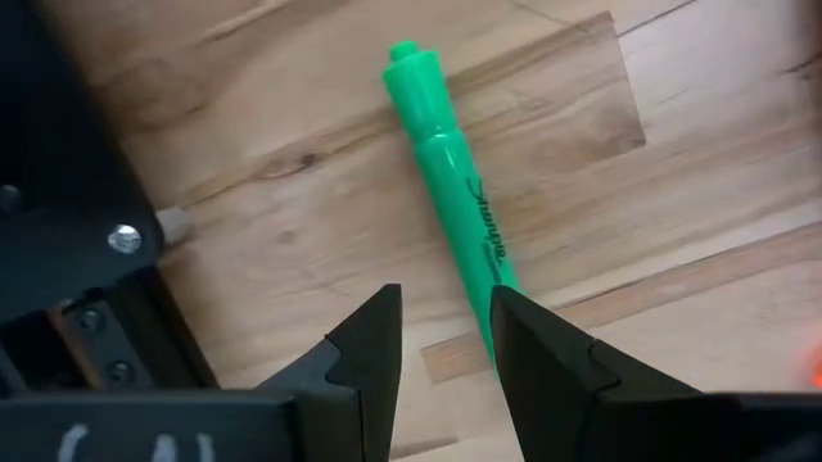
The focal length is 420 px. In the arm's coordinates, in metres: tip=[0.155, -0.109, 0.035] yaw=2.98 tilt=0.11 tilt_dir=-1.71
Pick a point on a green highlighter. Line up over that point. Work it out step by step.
Green highlighter: pixel (448, 204)
Going straight down, the gripper lands at: (442, 260)
Offset right in the image ~ 0.001 m
Offset up in the image ~ 0.023 m
Image right, in the arm's axes = (cos(yaw), sin(yaw)) = (cos(2.98), sin(2.98)) = (-0.987, 0.161)
Image up, in the arm's axes = (-sin(yaw), cos(yaw)) = (-0.161, -0.987)
Move = offset right * image right + offset up * image up = 0.001 * (-0.987, 0.161) + 0.023 * (-0.161, -0.987) = (-0.005, -0.023) m
New position = tip + move = (0.155, -0.109) + (-0.005, -0.023) = (0.150, -0.132) m
Distance to move = sqrt((-0.005)**2 + (-0.023)**2) = 0.024 m
Lined up before the move (within 0.02 m)? 0.024 >= 0.02, so no
